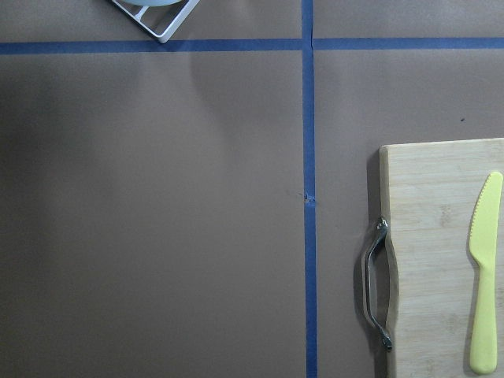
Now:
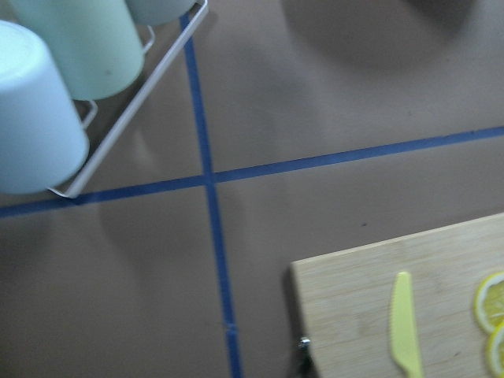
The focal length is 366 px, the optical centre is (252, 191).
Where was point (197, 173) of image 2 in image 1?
[295, 36]
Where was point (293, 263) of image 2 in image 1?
[385, 146]
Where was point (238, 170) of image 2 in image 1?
[340, 39]
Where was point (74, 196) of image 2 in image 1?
[165, 39]
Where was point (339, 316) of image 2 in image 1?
[423, 205]
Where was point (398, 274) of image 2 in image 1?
[491, 173]
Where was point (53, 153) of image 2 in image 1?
out of view
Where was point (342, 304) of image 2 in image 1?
[429, 193]
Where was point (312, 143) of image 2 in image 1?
[424, 22]
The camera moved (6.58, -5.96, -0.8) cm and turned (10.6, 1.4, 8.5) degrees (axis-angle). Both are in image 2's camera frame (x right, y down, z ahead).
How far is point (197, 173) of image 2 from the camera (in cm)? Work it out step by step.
Same point in image 1: (295, 36)
Lens distortion: small
With the camera's turn undone = (295, 36) rotated by (-10.6, -1.4, -8.5) degrees = (267, 107)
Shift in x = 267 - 197 = 70 px
Pixels from centre = 267 - 252 = 15 px
Depth = (focal length * move right - pixels from centre * move ahead) / shift = (366 * 6.58 - 15 * (-0.8)) / 70 = (2408.28 - (-12)) / 70 = 2420.28 / 70 = 34.6 cm
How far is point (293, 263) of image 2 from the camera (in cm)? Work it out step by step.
Same point in image 1: (385, 146)
Lens distortion: small
With the camera's turn undone = (385, 146) rotated by (-10.6, -1.4, -8.5) degrees = (371, 196)
Shift in x = 371 - 293 = 78 px
Pixels from centre = 371 - 252 = 119 px
Depth = (focal length * move right - pixels from centre * move ahead) / shift = (366 * 6.58 - 119 * (-0.8)) / 78 = (2408.28 - (-95.2)) / 78 = 2503.48 / 78 = 32.1 cm
